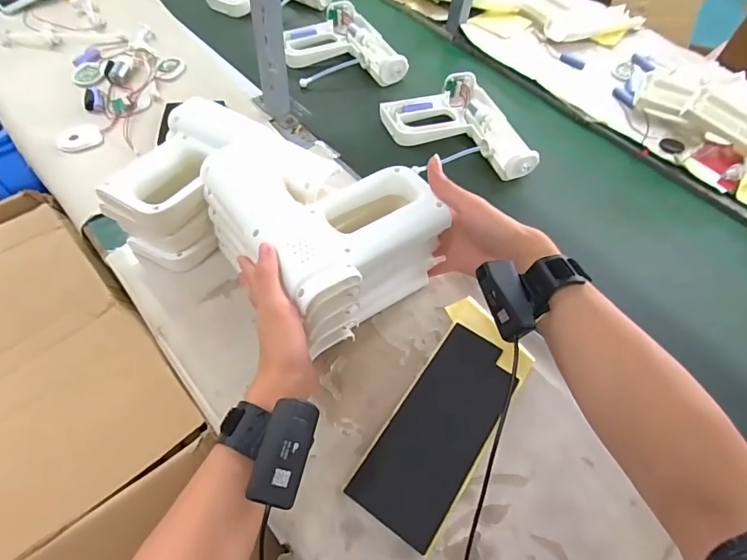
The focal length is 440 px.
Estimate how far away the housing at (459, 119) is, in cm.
70.7
